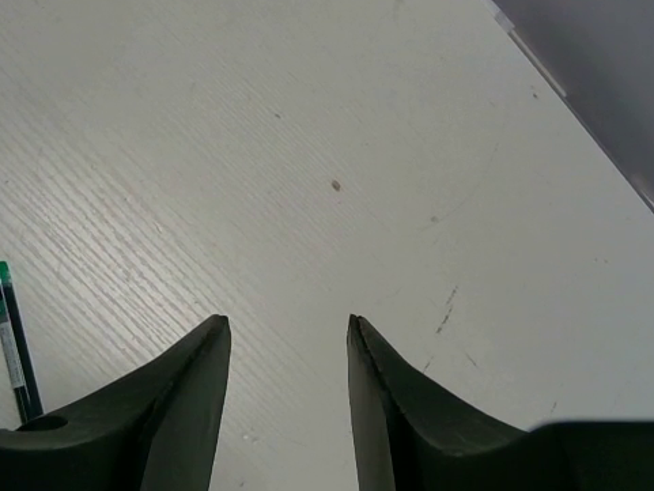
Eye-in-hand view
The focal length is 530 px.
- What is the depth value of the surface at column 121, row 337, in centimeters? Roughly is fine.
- About 26 cm from the camera.
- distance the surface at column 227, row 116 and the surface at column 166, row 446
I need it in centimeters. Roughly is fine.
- The distance is about 26 cm.
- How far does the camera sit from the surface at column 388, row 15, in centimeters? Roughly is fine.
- Estimated at 39 cm.
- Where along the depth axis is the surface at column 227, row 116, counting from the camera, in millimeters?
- Roughly 315 mm from the viewpoint.
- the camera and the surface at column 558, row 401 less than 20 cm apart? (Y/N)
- N.
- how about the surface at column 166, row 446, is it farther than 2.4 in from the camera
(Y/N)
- Y.
